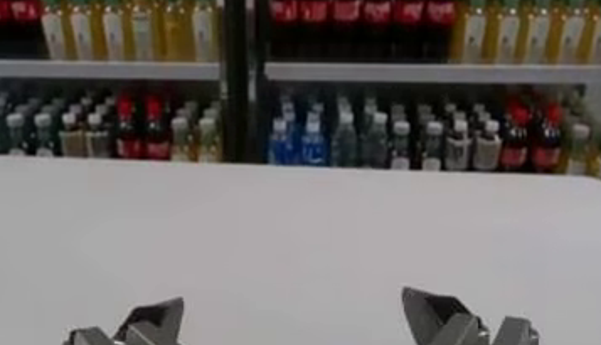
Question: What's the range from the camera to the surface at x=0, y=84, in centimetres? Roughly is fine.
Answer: 158 cm

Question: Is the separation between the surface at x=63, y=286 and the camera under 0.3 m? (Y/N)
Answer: N

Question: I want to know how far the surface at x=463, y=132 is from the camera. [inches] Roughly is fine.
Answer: 54 in

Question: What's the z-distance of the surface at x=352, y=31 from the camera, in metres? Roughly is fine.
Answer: 1.30 m

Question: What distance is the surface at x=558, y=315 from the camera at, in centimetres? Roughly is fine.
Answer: 43 cm

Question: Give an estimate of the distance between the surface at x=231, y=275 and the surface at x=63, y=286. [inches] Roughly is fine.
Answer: 5 in

